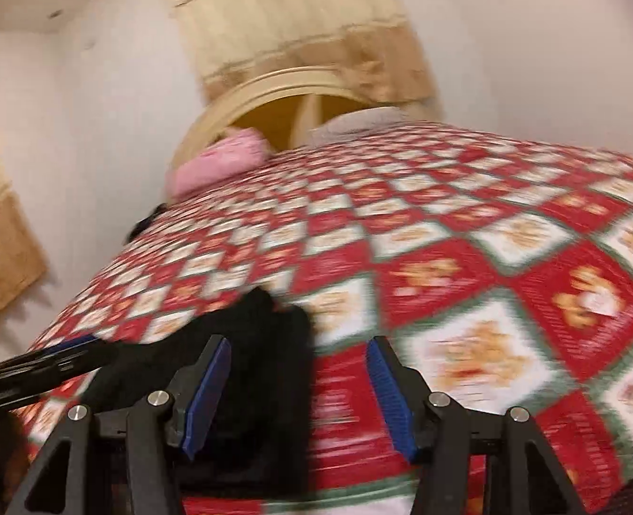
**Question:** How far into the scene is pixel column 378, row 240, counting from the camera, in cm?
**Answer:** That's 34.3 cm.

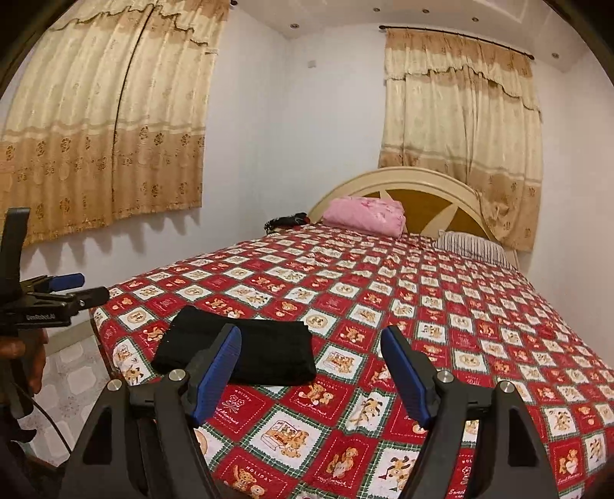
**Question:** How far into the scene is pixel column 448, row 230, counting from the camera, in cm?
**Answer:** That's 165.5 cm.

